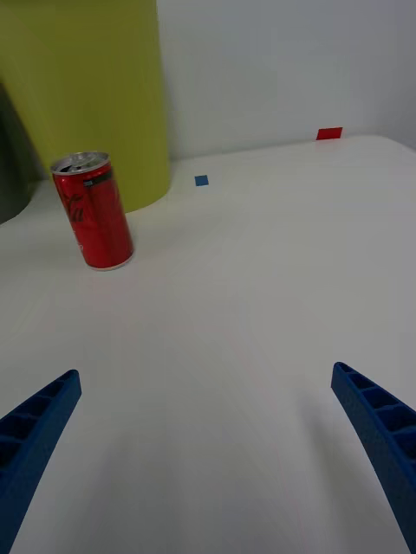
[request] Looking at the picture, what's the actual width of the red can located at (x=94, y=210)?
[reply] It's about 51 mm across.
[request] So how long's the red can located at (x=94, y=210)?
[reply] I make the red can located at (x=94, y=210) about 113 mm.
